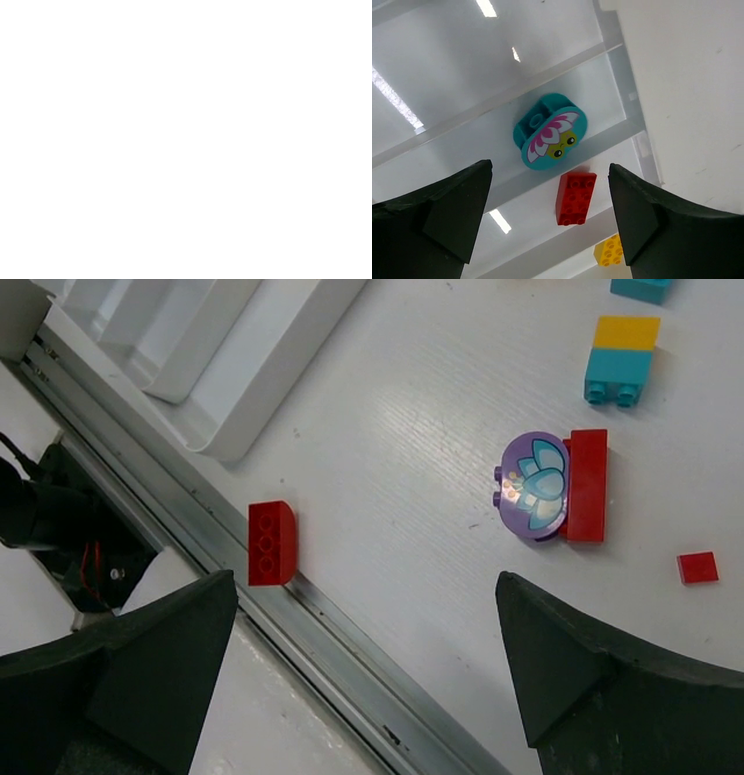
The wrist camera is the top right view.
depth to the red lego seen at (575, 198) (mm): 232
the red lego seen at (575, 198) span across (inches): 1.4
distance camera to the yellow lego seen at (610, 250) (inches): 11.3
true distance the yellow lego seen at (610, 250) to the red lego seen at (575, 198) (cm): 11.0
